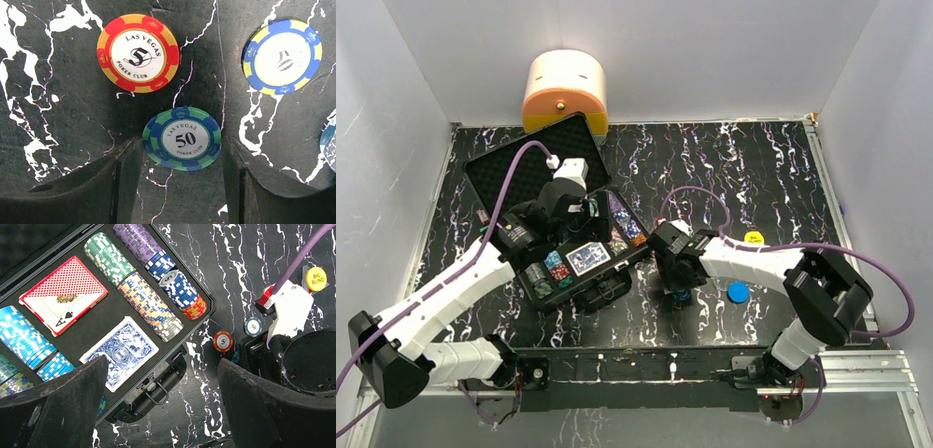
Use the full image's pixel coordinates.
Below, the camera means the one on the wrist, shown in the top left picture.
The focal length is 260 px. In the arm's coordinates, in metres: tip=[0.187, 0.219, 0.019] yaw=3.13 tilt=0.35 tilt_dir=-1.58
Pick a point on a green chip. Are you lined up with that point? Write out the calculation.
Green chip: pixel (182, 138)
Spot straight below the gripper: (180, 142)
Gap right in the picture ≈ 0.001 m
Gap up in the picture ≈ 0.003 m
Picture right, in the arm's axes = (cos(yaw), sin(yaw)) = (cos(3.13), sin(3.13)) = (-1.000, 0.012)
Picture up, in the arm's axes = (-sin(yaw), cos(yaw)) = (-0.012, -1.000)
Move = gap right · picture right + gap up · picture up = 0.001 · (-1.000, 0.012) + 0.003 · (-0.012, -1.000) = (-0.001, -0.003) m
Goal = tip + move = (0.187, 0.219) + (-0.001, -0.003) = (0.186, 0.216) m
Distance to move = √((-0.001)² + (-0.003)²) = 0.003 m
Lined up (within 0.02 m)? 0.003 < 0.02, so yes
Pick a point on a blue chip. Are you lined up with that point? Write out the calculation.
Blue chip: pixel (281, 56)
Spot straight below the gripper: (180, 142)
Gap right in the picture ≈ 0.051 m
Gap up in the picture ≈ 0.051 m
Picture right, in the arm's axes = (cos(yaw), sin(yaw)) = (cos(3.13), sin(3.13)) = (-1.000, 0.012)
Picture up, in the arm's axes = (-sin(yaw), cos(yaw)) = (-0.012, -1.000)
Move = gap right · picture right + gap up · picture up = 0.051 · (-1.000, 0.012) + 0.051 · (-0.012, -1.000) = (-0.052, -0.050) m
Goal = tip + move = (0.187, 0.219) + (-0.052, -0.050) = (0.135, 0.169) m
Distance to move = √((-0.052)² + (-0.050)²) = 0.072 m
Lined up (within 0.02 m)? 0.072 ≥ 0.02, so no
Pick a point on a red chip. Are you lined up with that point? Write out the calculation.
Red chip: pixel (138, 53)
Spot straight below the gripper: (180, 142)
Gap right in the picture ≈ -0.020 m
Gap up in the picture ≈ 0.053 m
Picture right, in the arm's axes = (cos(yaw), sin(yaw)) = (cos(3.13), sin(3.13)) = (-1.000, 0.012)
Picture up, in the arm's axes = (-sin(yaw), cos(yaw)) = (-0.012, -1.000)
Move = gap right · picture right + gap up · picture up = -0.020 · (-1.000, 0.012) + 0.053 · (-0.012, -1.000) = (0.019, -0.053) m
Goal = tip + move = (0.187, 0.219) + (0.019, -0.053) = (0.206, 0.166) m
Distance to move = √(0.019² + (-0.053)²) = 0.056 m
Lined up (within 0.02 m)? 0.056 ≥ 0.02, so no
